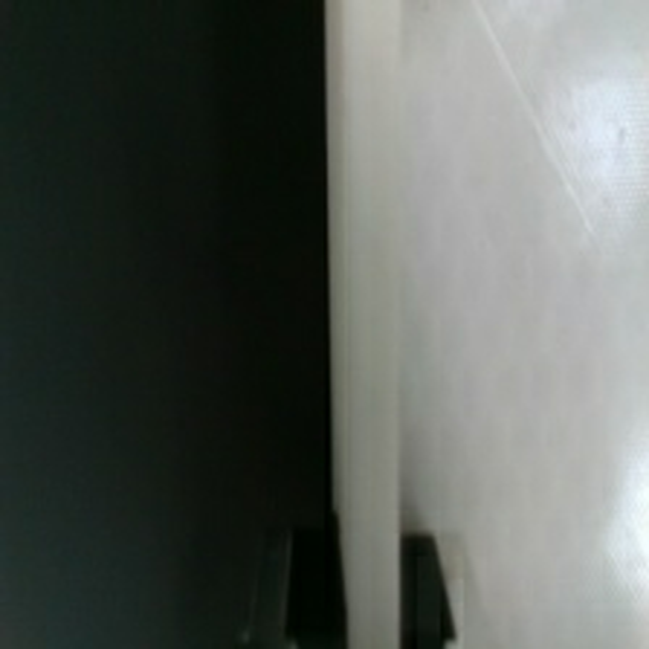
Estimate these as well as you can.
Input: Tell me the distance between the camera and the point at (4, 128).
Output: 4.1 in
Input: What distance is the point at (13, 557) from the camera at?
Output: 4.6 in
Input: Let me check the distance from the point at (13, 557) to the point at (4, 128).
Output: 2.4 in
